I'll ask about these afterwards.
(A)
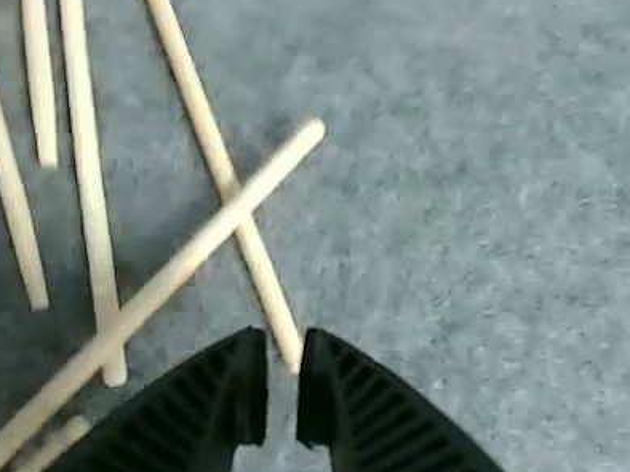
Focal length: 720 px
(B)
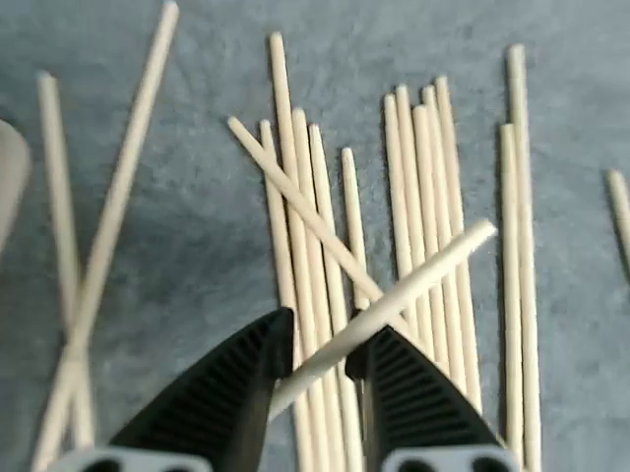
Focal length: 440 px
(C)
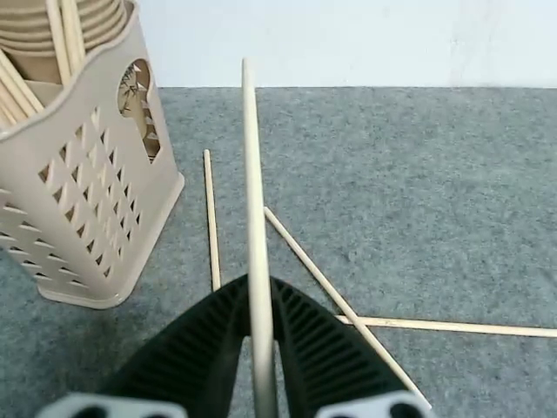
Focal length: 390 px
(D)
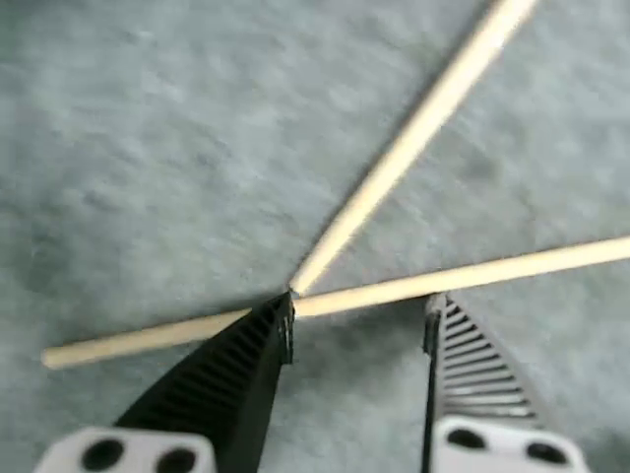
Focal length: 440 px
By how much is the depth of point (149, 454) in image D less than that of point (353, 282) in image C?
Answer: 0.221 m.
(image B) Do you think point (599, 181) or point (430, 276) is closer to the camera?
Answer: Point (430, 276).
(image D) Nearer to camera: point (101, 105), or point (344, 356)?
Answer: Point (101, 105).
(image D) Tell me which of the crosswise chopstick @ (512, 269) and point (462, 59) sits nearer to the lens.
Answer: Point (462, 59).
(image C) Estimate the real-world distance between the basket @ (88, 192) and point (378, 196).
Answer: 0.231 m.
